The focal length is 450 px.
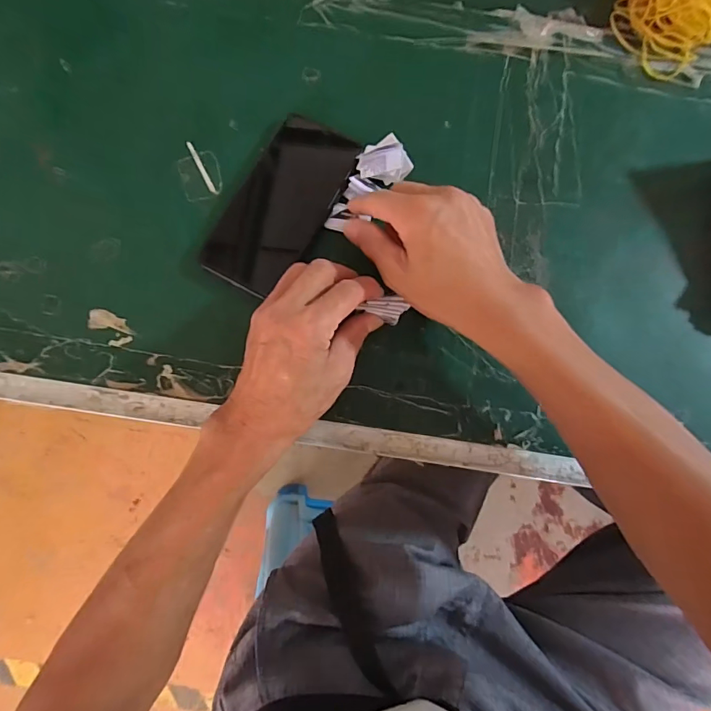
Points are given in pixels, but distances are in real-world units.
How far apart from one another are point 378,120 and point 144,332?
0.269m

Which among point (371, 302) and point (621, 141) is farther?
point (621, 141)

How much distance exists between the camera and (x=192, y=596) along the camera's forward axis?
313 millimetres

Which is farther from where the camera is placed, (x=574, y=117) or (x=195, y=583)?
(x=574, y=117)

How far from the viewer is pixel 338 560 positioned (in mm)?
431

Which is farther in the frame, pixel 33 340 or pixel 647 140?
pixel 647 140

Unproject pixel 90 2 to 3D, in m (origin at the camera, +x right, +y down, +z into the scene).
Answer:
(-0.241, -0.320, 0.399)

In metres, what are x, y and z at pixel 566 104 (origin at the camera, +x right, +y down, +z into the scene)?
(0.193, -0.230, 0.407)

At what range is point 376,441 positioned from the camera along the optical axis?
1.160ft

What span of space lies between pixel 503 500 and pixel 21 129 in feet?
3.577

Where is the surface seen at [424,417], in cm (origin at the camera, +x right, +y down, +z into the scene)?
(5.6, 5.0, 36.3)

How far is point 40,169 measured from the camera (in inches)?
14.92

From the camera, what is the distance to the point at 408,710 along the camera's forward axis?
0.323m

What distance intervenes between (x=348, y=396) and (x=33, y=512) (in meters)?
1.005

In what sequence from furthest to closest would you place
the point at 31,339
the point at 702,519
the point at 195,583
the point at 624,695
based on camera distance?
the point at 624,695 > the point at 31,339 > the point at 195,583 > the point at 702,519

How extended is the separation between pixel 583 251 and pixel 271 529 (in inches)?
30.50

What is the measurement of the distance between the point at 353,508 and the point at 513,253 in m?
0.292

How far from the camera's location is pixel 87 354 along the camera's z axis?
356mm

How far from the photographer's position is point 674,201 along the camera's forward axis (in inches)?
15.57

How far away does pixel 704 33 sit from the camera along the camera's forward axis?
0.400 metres

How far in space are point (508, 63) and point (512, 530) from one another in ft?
3.181

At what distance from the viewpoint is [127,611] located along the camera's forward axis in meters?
0.288

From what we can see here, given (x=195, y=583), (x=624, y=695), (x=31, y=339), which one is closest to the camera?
(x=195, y=583)
